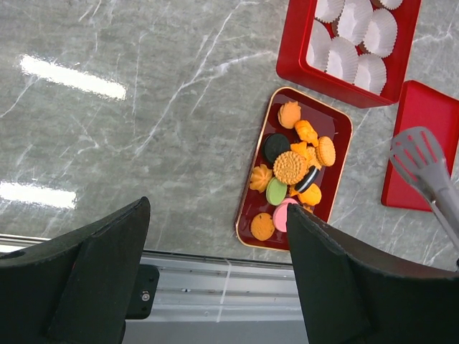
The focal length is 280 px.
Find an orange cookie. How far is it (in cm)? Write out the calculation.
Location: (262, 227)
Opposite edges: (262, 213), (262, 240)
Apparent span = 240 - 213 = 27 px
Actual span ≈ 4.3 cm
Depth = focal length × actual span / apparent span = 280 × 4.3 / 27 = 44.6 cm
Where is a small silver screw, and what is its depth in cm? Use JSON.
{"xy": [145, 294], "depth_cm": 36.9}
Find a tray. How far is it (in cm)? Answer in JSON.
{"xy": [332, 123], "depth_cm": 46.9}
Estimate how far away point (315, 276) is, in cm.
9.9
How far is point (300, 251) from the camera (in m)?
0.12
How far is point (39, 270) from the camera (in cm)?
6.3
